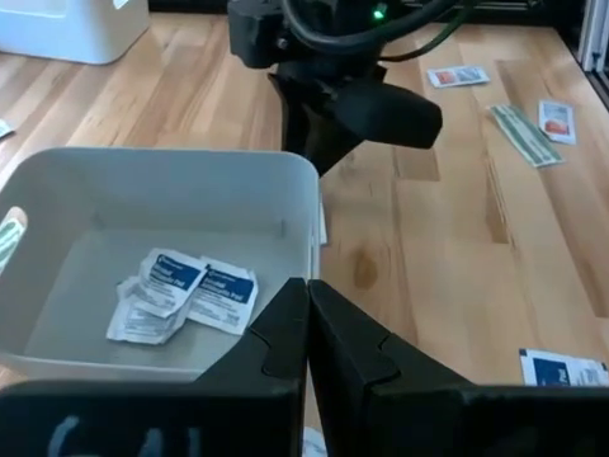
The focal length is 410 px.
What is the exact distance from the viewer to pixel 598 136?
420 millimetres

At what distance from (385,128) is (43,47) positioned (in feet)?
1.502

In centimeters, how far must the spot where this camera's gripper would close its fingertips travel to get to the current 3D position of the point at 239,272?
19.3

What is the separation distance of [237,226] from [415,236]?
139 millimetres

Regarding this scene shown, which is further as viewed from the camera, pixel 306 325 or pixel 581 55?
pixel 581 55

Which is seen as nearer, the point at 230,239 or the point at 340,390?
the point at 340,390

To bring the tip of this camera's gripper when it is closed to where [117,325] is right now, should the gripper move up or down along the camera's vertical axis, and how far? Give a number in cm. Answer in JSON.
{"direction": "down", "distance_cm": 4.5}

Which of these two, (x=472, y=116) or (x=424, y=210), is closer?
(x=424, y=210)

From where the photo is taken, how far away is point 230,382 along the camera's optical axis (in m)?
0.056

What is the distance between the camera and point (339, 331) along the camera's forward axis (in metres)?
0.077

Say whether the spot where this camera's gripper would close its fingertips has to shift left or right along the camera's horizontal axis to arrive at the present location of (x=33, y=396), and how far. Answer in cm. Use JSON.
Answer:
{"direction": "left", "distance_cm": 2.4}

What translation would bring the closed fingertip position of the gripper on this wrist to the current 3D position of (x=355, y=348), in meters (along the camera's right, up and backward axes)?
(0.007, 0.000, 0.040)

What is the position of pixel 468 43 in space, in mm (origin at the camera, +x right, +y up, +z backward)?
(206, 233, -534)

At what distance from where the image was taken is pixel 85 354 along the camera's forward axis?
254 millimetres

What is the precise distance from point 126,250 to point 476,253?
0.268 m

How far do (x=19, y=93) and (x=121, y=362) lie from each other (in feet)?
1.201

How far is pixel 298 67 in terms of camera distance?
28.9cm

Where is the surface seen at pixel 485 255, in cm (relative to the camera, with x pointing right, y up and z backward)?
(13.6, -2.1, -32.2)

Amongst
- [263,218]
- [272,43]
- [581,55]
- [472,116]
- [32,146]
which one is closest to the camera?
[272,43]

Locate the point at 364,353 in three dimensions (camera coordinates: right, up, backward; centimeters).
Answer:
(1.0, -2.1, -6.8)

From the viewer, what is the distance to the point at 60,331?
0.863 ft

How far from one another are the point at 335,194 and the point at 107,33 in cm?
33.5

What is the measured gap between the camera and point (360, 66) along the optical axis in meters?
0.276

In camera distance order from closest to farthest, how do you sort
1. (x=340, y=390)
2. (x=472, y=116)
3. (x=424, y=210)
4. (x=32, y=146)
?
(x=340, y=390)
(x=424, y=210)
(x=32, y=146)
(x=472, y=116)

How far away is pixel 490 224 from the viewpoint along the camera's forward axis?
343mm

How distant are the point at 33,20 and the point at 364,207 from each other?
430 mm

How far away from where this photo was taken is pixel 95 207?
11.76 inches
